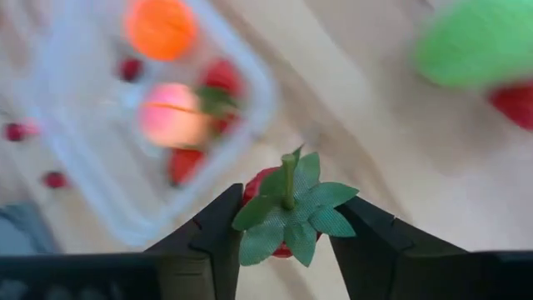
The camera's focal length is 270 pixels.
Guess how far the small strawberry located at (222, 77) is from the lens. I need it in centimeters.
21.3 centimeters
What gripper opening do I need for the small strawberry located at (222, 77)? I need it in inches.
1.2 inches
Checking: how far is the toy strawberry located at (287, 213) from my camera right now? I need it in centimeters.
8.1 centimeters
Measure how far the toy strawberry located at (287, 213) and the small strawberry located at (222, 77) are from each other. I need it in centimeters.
15.8 centimeters
